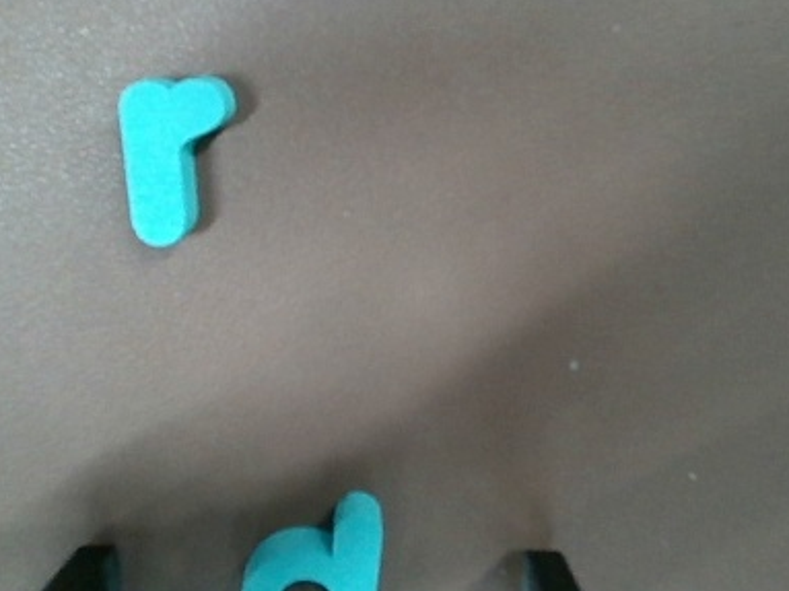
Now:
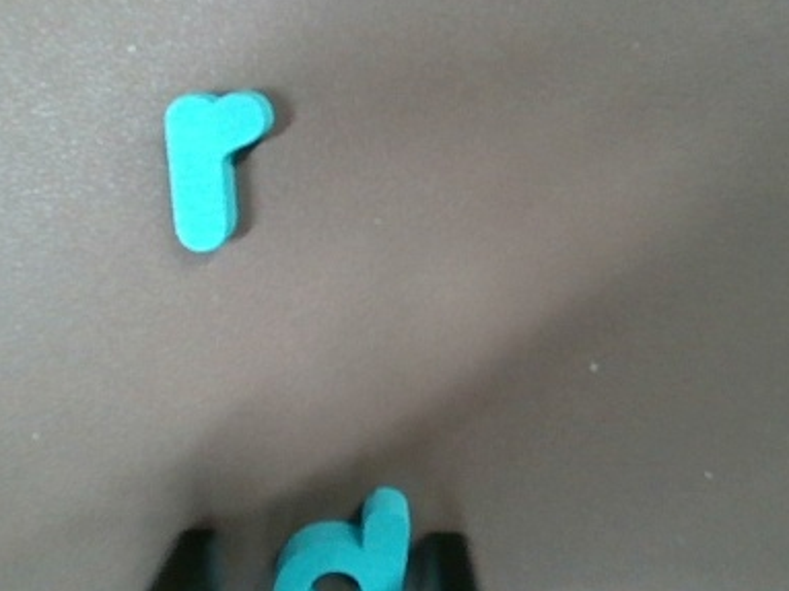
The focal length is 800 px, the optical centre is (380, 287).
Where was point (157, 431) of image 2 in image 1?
[118, 434]
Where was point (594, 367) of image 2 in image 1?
[574, 365]
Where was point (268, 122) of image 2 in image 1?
[229, 109]
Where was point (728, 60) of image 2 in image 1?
[712, 44]
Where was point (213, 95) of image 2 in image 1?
[169, 81]
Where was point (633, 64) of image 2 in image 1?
[613, 48]
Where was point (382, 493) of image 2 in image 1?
[353, 497]
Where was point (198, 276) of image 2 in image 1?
[159, 273]
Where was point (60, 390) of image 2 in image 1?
[15, 392]
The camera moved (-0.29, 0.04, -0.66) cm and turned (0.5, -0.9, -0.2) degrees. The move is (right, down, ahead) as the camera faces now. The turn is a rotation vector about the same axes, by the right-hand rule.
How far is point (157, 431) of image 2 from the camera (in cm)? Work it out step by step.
Match in image 1: (118, 434)
Lens distortion: small
Corrected for the turn = (118, 434) rotated by (-0.5, 0.9, 0.2) degrees = (131, 440)
Parallax in x = 131 - 157 = -26 px
Pixels from centre = 131 - 380 = -249 px
Depth = (focal length * move right - pixels from centre * move ahead) / parallax = (800 * (-0.29) - (-249) * (-0.66)) / (-26) = (-232 - 164.34) / (-26) = -396.34 / (-26) = 15.2 cm
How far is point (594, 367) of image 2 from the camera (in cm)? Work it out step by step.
Match in image 1: (574, 365)
Lens distortion: small
Corrected for the turn = (574, 365) rotated by (-0.5, 0.9, 0.2) degrees = (587, 373)
Parallax in x = 587 - 594 = -7 px, too small to triangulate
Estimated depth ≈ 14.5 cm
